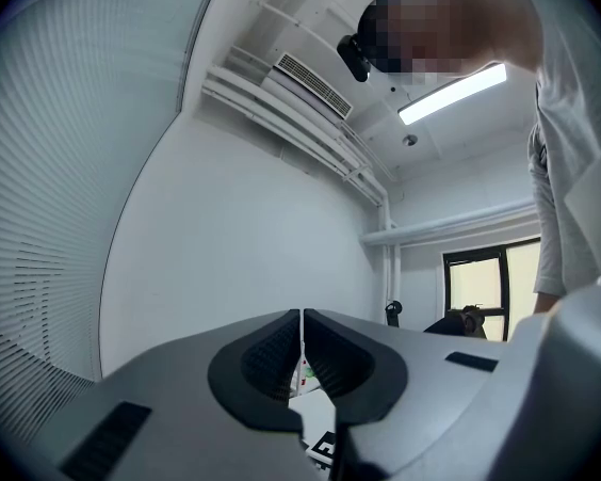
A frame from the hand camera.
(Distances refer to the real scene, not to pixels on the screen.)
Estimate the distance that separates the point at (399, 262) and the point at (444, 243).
2.4 feet
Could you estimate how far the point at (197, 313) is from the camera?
3.4 feet
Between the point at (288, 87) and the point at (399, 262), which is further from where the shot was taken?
The point at (399, 262)
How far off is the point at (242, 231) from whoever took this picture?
4.6 feet
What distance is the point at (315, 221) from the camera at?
6.4 feet
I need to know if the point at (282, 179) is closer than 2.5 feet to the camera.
No
